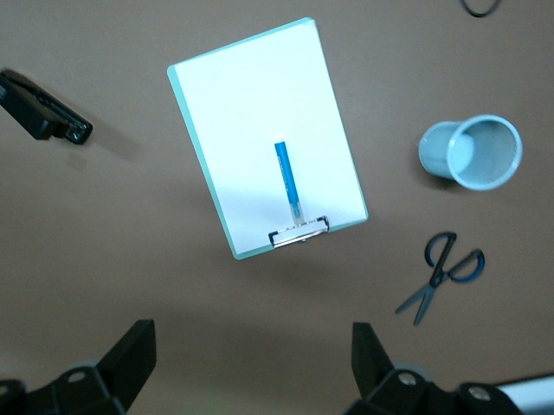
Find the true width of the cup. No need to be exact. 3 in or so.
Work out how far the cup is from the camera's viewpoint. No need to be exact. I'd say 19 in.
